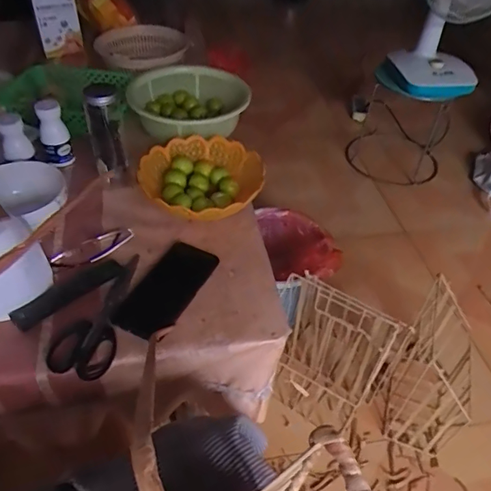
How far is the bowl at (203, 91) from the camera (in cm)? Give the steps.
Edge pixels: (128, 103), (251, 94)
Actual span across the line of sight ≈ 25.3 cm
Span in the image = sqrt((251 - 128)^2 + (103 - 94)^2) = 123 px
Focal length ≈ 450 px
Depth = focal length * actual span / span in the image = 450 * 25.3 / 123 = 92.6 cm
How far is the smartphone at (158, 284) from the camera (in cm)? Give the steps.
Edge pixels: (201, 249), (131, 333)
Actual span across the line of sight ≈ 14.9 cm
Span in the image = sqrt((201 - 131)^2 + (333 - 249)^2) = 109 px
Depth = focal length * actual span / span in the image = 450 * 14.9 / 109 = 61.5 cm
